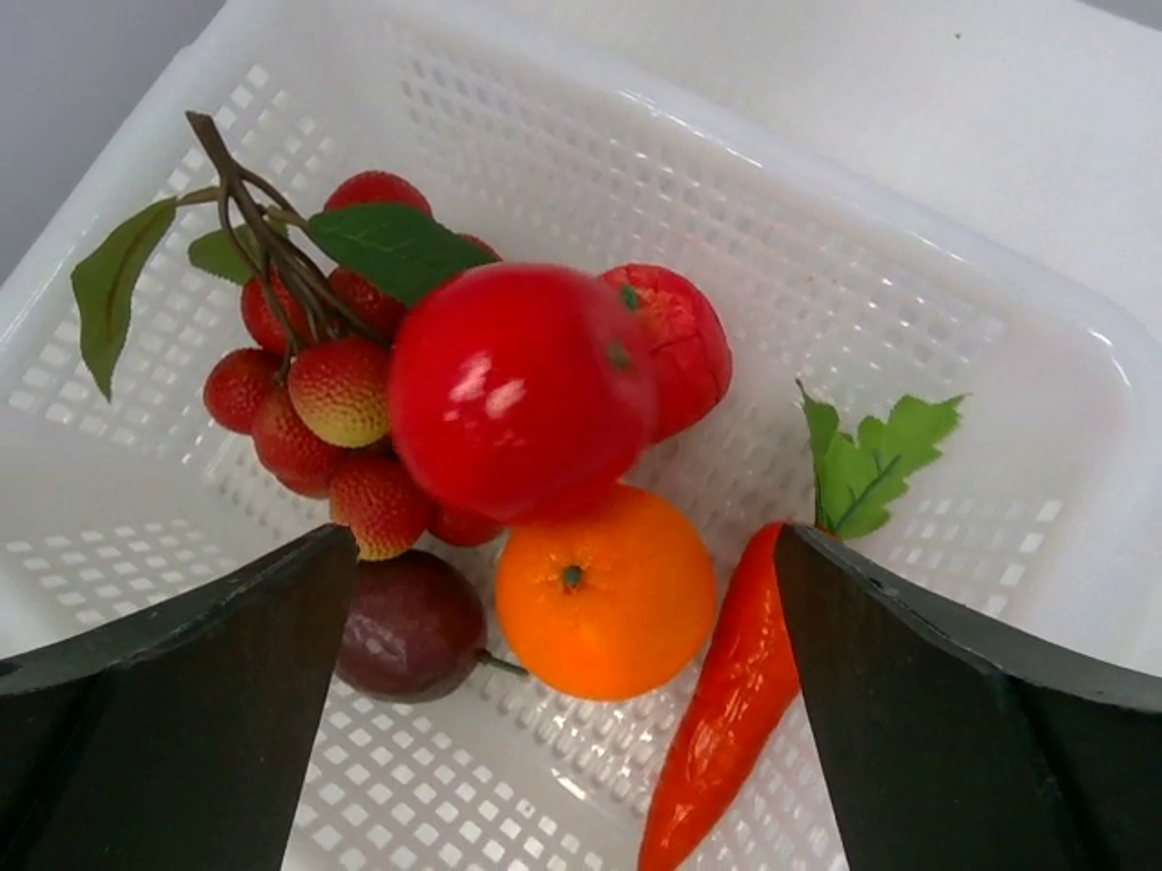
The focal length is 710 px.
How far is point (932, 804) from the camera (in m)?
0.085
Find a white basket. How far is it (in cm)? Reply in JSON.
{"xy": [541, 146], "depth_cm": 26.8}
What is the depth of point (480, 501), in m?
0.194
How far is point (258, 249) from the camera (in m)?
0.229
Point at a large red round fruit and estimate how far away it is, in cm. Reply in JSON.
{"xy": [521, 398], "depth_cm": 18.1}
